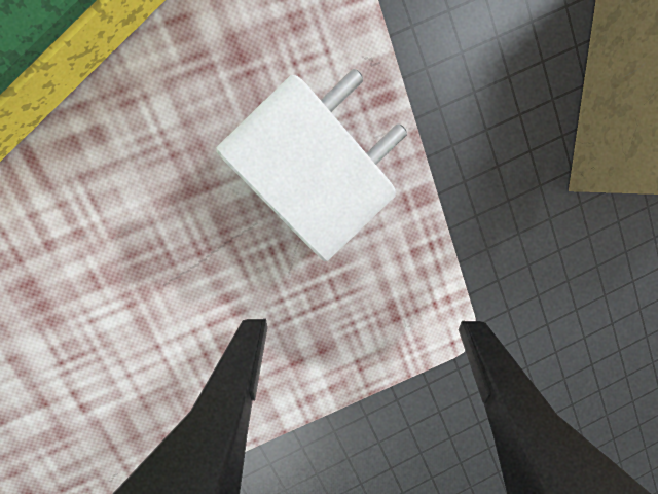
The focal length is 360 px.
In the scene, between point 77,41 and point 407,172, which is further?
point 407,172

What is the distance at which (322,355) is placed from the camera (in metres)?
0.124

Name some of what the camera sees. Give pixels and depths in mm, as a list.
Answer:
- charger (312, 164): 88 mm

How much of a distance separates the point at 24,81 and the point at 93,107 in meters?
0.019

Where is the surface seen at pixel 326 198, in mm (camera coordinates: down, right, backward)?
(-12, -1, -90)

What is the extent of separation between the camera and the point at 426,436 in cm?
13.7

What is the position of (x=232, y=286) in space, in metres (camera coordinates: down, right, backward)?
(0.013, -0.031, -0.115)

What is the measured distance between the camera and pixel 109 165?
104mm

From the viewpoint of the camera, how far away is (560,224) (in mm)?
130

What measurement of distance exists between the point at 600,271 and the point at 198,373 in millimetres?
150

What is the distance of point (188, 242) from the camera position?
11.1 cm

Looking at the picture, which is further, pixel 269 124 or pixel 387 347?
pixel 387 347

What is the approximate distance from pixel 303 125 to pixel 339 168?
0.044 feet

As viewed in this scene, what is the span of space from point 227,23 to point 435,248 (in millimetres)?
94

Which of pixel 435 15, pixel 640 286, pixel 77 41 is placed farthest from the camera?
pixel 640 286

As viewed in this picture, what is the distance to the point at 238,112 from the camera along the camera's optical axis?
10.6cm

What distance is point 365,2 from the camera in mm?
106

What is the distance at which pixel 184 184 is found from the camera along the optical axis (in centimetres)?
10.8
